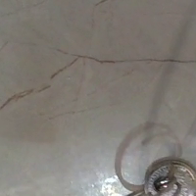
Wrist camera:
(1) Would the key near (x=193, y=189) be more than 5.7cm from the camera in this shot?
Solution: yes
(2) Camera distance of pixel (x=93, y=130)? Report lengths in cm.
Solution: about 11.4cm
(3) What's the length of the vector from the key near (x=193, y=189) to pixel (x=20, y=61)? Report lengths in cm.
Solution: about 6.5cm
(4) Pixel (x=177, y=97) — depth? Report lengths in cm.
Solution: about 10.8cm
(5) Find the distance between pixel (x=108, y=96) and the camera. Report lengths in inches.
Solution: about 4.3in
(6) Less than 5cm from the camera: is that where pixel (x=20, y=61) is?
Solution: no
